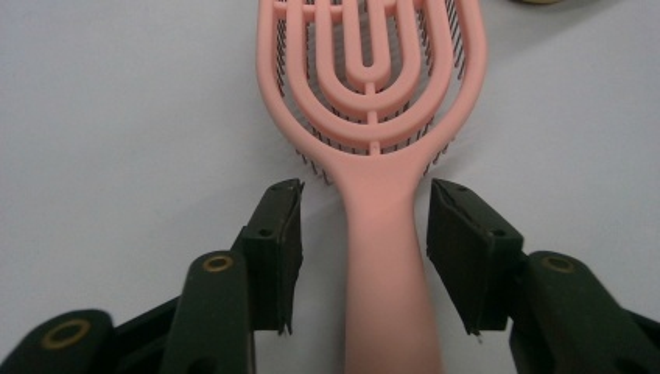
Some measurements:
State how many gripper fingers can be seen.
Two gripper fingers can be seen.
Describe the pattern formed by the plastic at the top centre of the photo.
The plastic forms nested U-shaped curves with open gaps between them.
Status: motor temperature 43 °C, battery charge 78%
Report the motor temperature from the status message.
The motor temperature is 43 °C.
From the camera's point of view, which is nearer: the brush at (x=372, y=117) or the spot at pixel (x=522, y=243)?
spot at pixel (x=522, y=243)
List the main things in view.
A pink vented hairbrush, black gripper fingers, a pale surface
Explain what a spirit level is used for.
A spirit level is used to check whether a surface is perfectly horizontal or vertical.
